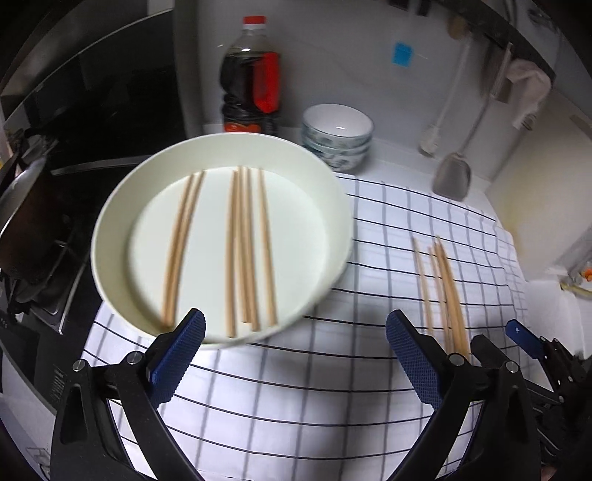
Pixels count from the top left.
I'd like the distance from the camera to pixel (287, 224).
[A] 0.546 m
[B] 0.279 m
B
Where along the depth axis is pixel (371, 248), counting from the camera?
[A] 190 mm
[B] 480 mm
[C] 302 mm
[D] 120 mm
C
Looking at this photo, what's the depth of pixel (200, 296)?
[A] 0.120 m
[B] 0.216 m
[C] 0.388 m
B
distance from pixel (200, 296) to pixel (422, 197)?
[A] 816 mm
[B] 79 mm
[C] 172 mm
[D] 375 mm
D
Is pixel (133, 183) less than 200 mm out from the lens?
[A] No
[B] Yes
A
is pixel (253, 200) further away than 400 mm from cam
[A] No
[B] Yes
A
